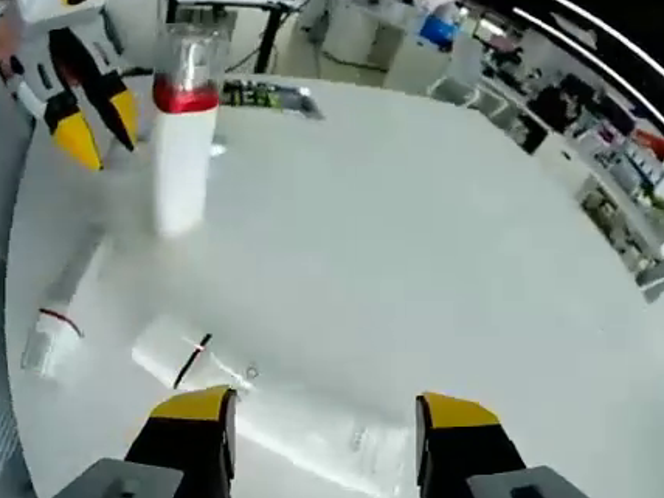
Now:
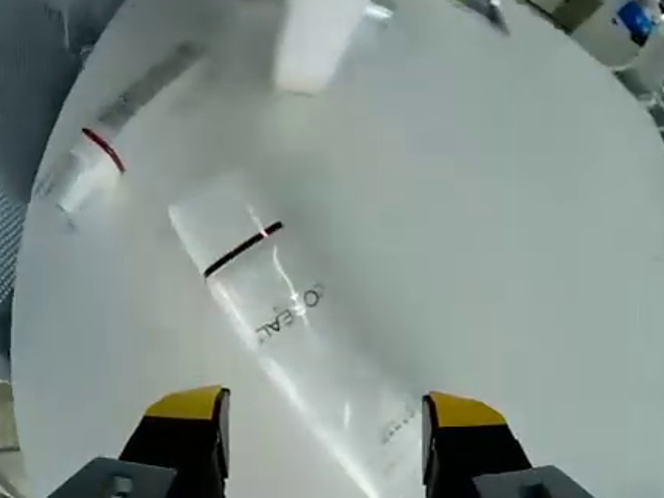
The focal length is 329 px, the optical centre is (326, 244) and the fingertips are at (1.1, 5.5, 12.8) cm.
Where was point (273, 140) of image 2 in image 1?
[181, 274]
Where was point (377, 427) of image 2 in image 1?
[347, 443]
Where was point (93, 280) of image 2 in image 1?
[92, 420]
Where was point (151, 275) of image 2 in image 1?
[136, 402]
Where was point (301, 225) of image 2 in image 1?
[227, 332]
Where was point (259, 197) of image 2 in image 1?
[188, 321]
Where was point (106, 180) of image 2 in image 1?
[71, 344]
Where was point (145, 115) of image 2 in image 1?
[83, 286]
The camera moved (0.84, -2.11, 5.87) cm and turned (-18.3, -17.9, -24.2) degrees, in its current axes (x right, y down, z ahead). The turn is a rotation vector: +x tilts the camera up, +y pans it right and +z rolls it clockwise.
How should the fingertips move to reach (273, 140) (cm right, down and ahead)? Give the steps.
Same point in image 1: (181, 274)
Lens distortion: too large to triangulate
Depth by eye ≈ 17.8 cm
Right of the camera ≈ -3.0 cm
Down from the camera ≈ -5.9 cm
From the fingertips = (right, down, depth) - fingertips = (-3.0, -5.9, 17.8) - (1.1, 5.5, 12.8) = (-4.1, -11.4, 5.0) cm
Between the fingers? no
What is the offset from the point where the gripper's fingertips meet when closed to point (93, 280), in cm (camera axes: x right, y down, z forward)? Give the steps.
Same point in image 1: (92, 420)
Lens distortion: too large to triangulate
Depth by eye ≈ 13.3 cm
Right of the camera ≈ -11.6 cm
Down from the camera ≈ 1.8 cm
From the fingertips = (right, down, depth) - fingertips = (-11.6, 1.8, 13.3) - (1.1, 5.5, 12.8) = (-12.7, -3.7, 0.5) cm
Between the fingers? no
